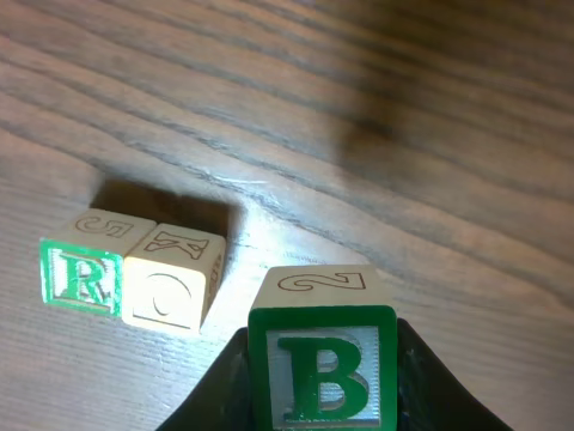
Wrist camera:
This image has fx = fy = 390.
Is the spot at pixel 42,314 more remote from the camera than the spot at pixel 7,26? Yes.
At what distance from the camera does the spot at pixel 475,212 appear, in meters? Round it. 0.15 m.
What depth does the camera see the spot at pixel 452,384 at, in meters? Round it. 0.06 m.
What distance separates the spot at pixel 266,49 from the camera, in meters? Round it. 0.14 m.
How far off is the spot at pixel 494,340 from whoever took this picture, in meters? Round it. 0.17 m.
